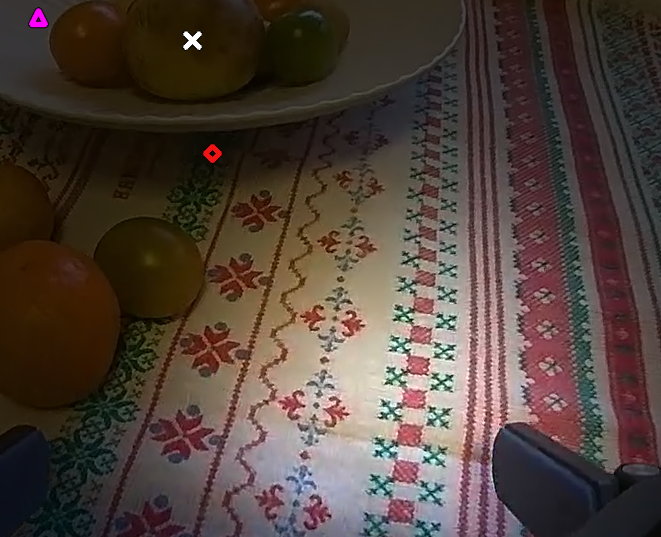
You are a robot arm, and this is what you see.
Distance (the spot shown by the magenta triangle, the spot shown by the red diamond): 0.11 m.
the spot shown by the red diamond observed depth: 0.24 m.
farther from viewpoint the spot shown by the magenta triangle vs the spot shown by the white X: The spot shown by the magenta triangle.
